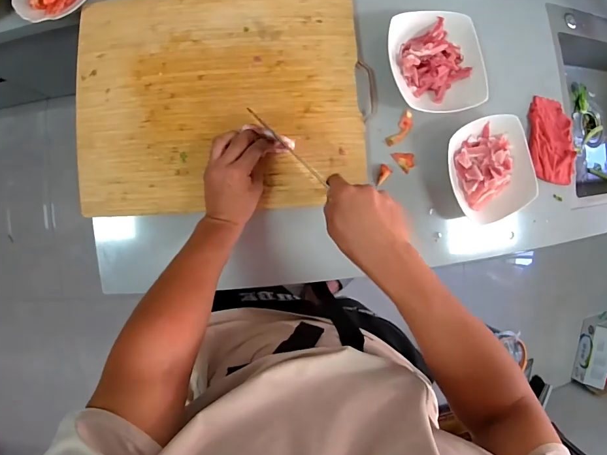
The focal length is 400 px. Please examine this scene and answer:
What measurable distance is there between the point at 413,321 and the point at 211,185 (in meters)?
0.32

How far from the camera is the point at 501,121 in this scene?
61.3 cm

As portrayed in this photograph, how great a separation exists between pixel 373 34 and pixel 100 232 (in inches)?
72.83

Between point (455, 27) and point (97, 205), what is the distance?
25.87 inches

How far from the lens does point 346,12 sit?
0.58 meters

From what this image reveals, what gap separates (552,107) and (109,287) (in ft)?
2.89

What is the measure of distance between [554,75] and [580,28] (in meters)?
0.17

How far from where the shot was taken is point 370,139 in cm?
62.7

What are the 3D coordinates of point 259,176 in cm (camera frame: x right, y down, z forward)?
(-6.2, -7.2, 56.2)

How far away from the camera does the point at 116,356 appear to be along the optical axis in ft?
1.10

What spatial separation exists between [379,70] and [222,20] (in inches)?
10.40

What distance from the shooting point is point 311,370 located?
1.268 ft

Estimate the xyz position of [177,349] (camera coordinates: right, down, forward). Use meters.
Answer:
(-0.122, 0.123, 0.371)

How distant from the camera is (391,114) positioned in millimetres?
621

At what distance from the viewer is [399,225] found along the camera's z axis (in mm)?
459

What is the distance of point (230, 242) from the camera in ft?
1.73

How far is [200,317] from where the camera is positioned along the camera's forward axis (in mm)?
433

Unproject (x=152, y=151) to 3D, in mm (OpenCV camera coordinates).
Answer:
(-228, -112, 571)
